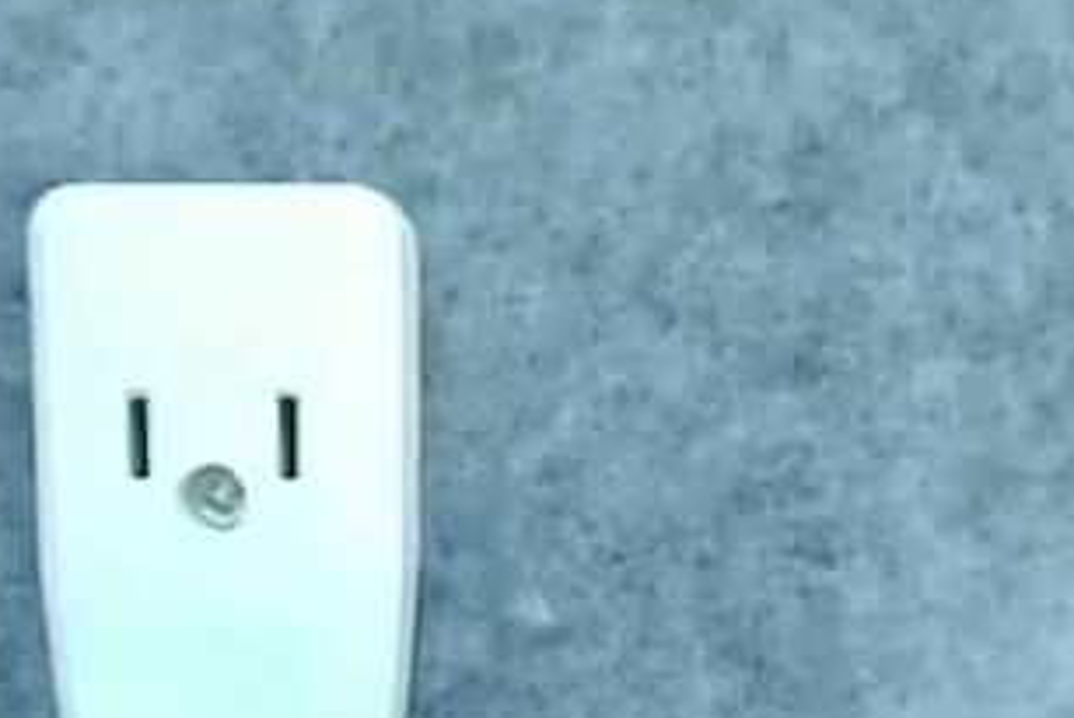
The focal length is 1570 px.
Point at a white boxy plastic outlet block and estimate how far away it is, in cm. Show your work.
Position in the image: (229, 323)
Opposite edges: (40, 491), (417, 486)
Size in pixels = √((417 − 40)² + (491 − 486)²) = 377 px
Physical size ≈ 3.0 cm
Distance = focal length × physical size / size in pixels = 1570 × 3.0 / 377 = 12.5 cm
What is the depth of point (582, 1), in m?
0.139
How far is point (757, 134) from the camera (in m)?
0.139
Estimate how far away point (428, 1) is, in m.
0.140
